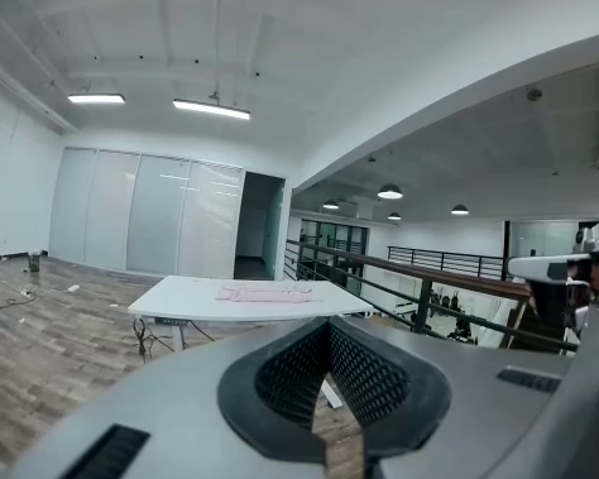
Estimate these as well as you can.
(1) Can you tell how far the spot at pixel (215, 287) is from the camera, in centimeters? Leave out the unit.
Solution: 108
(2) The spot at pixel (279, 264) and the spot at pixel (235, 310): which is further from the camera?
Solution: spot at pixel (279, 264)
(3) Hey, which is nearer the camera, the spot at pixel (331, 144) or the spot at pixel (157, 228)?
Solution: spot at pixel (331, 144)
